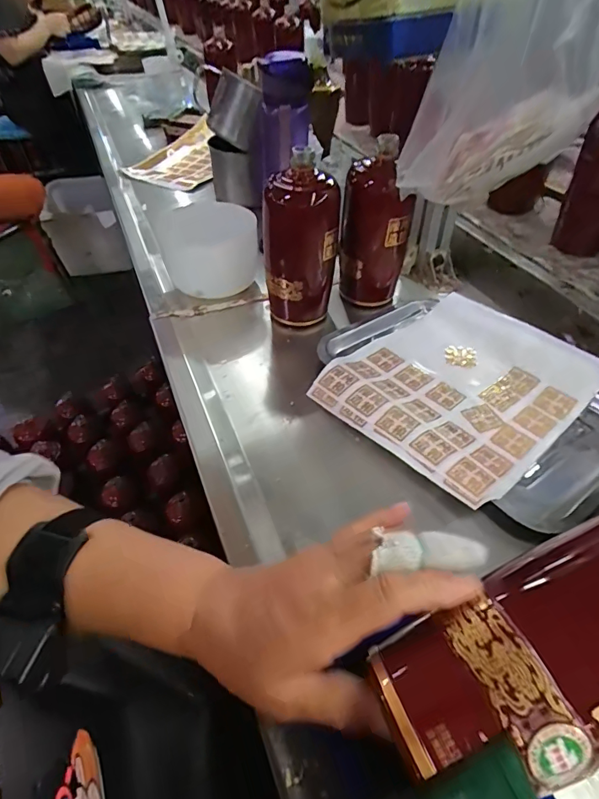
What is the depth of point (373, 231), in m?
0.503
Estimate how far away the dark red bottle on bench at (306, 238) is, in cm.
50.8
